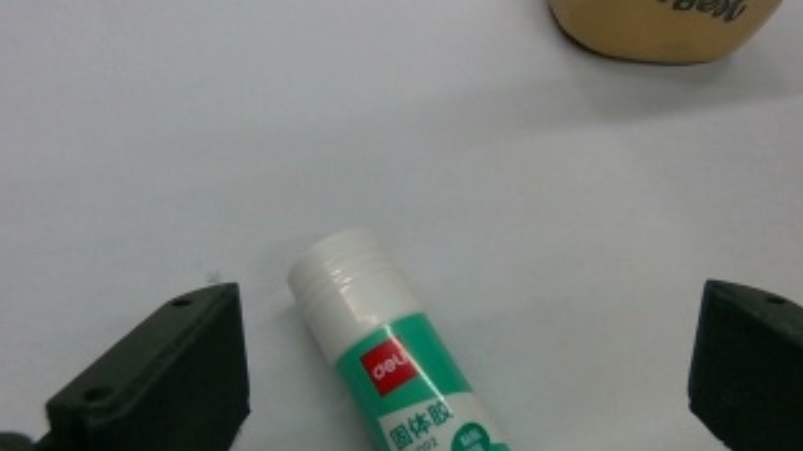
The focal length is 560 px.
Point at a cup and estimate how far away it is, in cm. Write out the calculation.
Position in the image: (666, 14)
Edges: (554, 14), (771, 14)
Size in pixels = 771 - 554 = 217 px
Real size ≈ 7.4 cm
Distance = focal length * real size / size in pixels = 560 * 7.4 / 217 = 19.1 cm
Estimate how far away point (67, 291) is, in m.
0.14
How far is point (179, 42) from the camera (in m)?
0.18
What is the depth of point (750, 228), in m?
0.18
